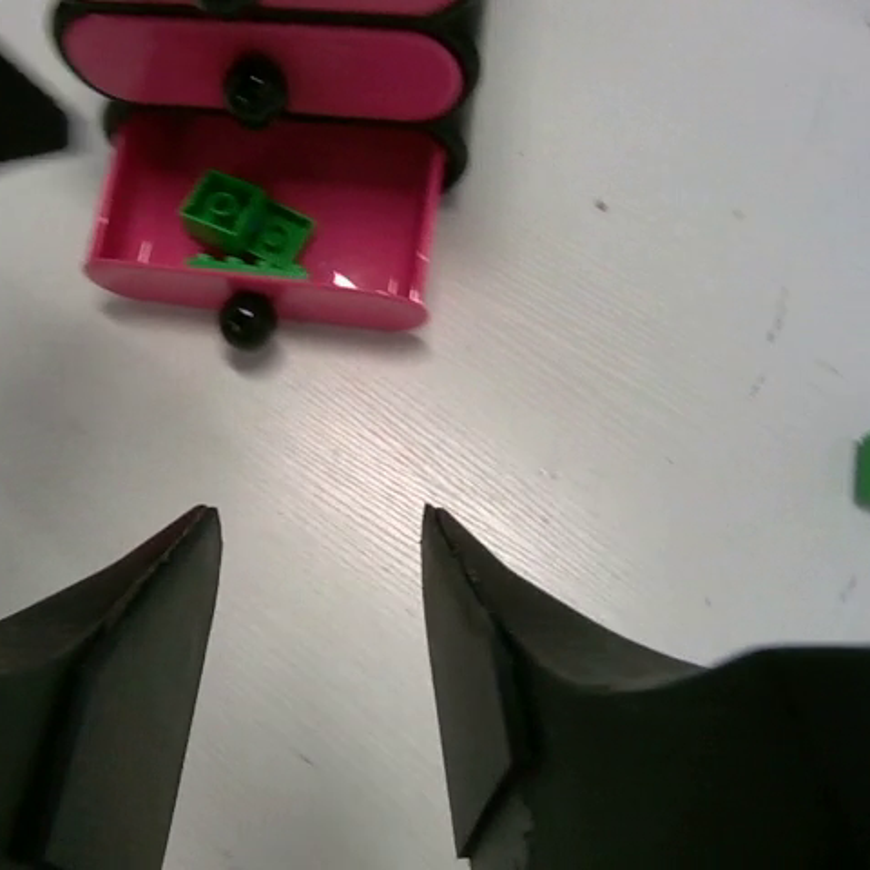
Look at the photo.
The distance between the lens and the bottom drawer is 39 centimetres.
Width-wise, the black knob at (254, 82) comes in at 3 centimetres.
The black knob at (254, 82) sits 31 centimetres from the camera.
